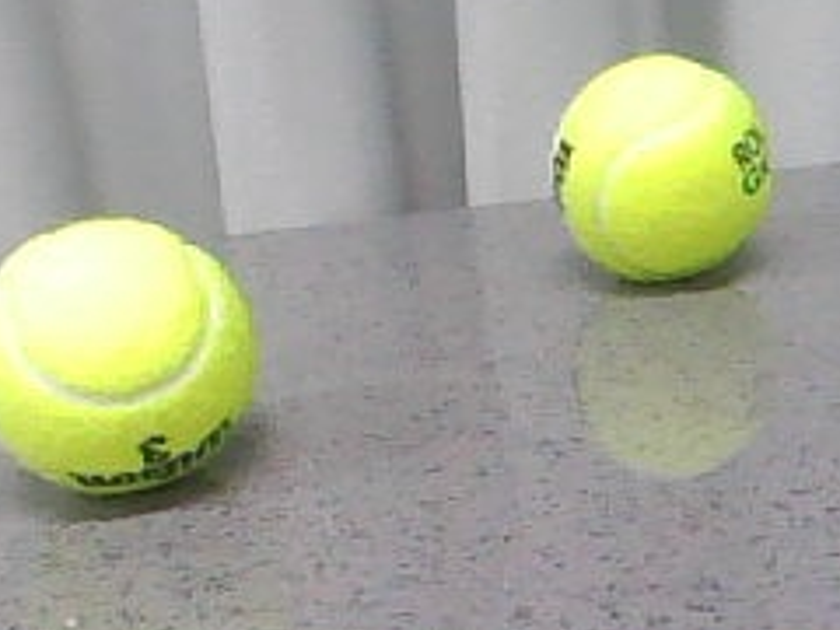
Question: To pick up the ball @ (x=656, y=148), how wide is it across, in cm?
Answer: 6.5 cm

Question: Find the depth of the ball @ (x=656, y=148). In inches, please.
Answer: 20.4 in

